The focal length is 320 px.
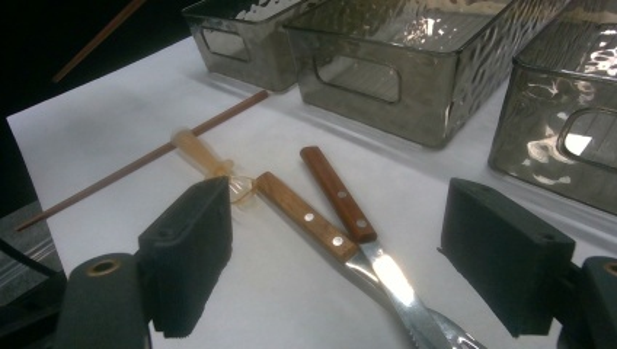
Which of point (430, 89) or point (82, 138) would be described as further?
point (82, 138)

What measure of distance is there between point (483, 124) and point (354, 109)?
10.3 cm

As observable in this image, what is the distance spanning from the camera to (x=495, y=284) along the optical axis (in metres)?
0.077

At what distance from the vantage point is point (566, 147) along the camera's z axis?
169 mm

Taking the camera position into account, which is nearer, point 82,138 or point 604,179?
point 604,179

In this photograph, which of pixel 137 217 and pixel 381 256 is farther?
pixel 137 217

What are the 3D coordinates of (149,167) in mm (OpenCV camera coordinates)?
(-145, -6, 288)

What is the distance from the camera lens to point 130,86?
427mm

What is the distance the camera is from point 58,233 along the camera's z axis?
248 mm

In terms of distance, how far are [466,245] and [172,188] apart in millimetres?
235

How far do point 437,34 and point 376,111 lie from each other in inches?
7.57

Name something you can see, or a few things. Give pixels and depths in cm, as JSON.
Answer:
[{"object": "small amber plastic spoon", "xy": [200, 153], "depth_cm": 27.6}]

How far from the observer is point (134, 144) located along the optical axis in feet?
1.058

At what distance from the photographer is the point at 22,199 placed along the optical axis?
1113 millimetres

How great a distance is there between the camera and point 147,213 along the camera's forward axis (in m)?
0.246

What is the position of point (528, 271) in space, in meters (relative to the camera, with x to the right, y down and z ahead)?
(0.047, 0.021, 0.067)

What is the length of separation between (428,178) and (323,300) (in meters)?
0.112

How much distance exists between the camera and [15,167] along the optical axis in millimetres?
1024
